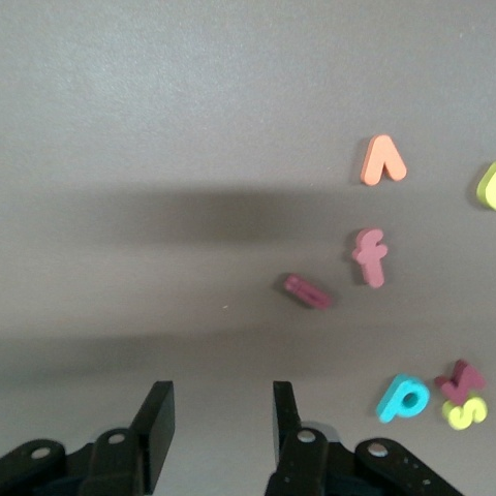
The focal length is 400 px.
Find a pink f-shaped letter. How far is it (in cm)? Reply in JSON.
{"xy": [369, 253], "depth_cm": 21.6}
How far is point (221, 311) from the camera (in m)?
0.224
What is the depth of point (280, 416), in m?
0.131
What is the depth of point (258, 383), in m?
0.238
